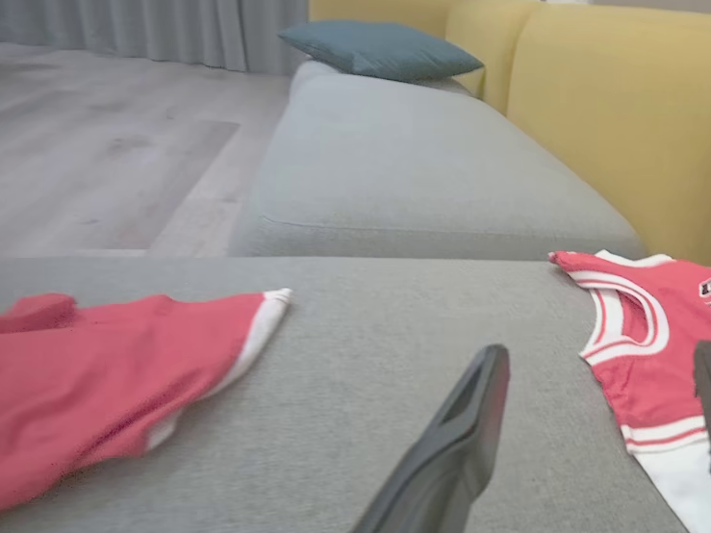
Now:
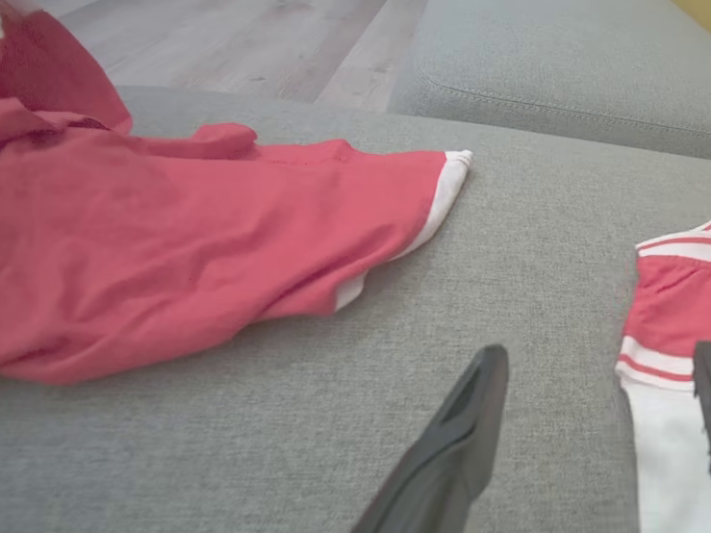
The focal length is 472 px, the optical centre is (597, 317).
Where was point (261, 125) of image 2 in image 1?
[82, 288]
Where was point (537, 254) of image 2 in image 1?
[348, 371]
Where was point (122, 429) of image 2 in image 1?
out of view
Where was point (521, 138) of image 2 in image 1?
[347, 267]
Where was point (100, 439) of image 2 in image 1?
out of view
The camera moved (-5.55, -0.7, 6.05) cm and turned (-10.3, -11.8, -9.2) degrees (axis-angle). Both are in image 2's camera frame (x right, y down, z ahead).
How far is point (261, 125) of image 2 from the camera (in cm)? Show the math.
Same point in image 1: (82, 288)
Lens distortion: too large to triangulate
Depth by eye ≈ 28.5 cm
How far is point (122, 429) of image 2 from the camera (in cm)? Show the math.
Same point in image 1: out of view, so can't triangulate
Depth by eye ≈ 13.6 cm
